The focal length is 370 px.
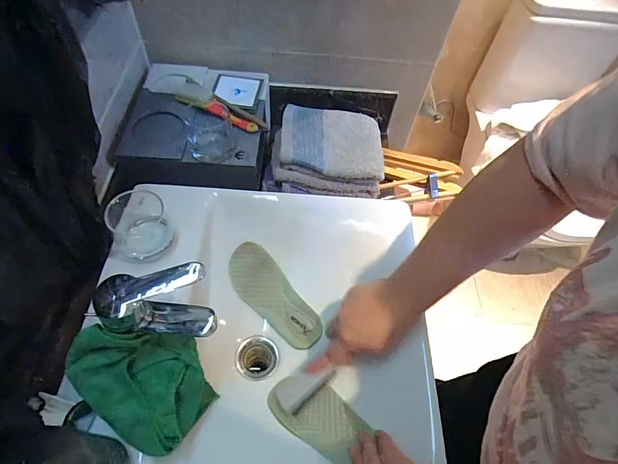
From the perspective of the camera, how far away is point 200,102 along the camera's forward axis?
0.66 metres

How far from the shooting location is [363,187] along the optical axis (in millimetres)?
616

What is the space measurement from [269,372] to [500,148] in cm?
101.7

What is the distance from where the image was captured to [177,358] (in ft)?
1.42

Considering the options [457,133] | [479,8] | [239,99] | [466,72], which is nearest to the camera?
[239,99]

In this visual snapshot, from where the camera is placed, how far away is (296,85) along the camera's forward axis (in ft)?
2.55

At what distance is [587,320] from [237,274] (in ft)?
1.48

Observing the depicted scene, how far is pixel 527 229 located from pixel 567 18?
3.683 feet

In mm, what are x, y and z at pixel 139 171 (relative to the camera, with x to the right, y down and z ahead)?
(-276, -99, 606)

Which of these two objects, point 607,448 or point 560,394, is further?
point 560,394

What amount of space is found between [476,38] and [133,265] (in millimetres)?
1366

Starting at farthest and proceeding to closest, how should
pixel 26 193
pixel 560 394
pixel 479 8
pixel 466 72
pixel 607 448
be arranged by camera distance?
pixel 466 72
pixel 479 8
pixel 26 193
pixel 560 394
pixel 607 448

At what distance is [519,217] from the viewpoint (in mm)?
374

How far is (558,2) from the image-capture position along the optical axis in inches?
43.07

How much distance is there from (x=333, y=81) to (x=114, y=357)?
2.066ft

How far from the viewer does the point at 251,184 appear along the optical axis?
0.62 meters

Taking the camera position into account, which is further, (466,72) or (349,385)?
(466,72)

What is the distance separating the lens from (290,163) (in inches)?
23.57

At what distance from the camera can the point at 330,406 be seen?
1.573 feet

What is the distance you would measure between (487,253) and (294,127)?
0.39m

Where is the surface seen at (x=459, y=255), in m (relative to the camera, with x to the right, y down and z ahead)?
(0.164, 0.026, 0.407)

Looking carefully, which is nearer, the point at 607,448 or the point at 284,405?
the point at 607,448

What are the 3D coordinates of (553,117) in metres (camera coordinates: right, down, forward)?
(0.221, -0.103, 0.337)
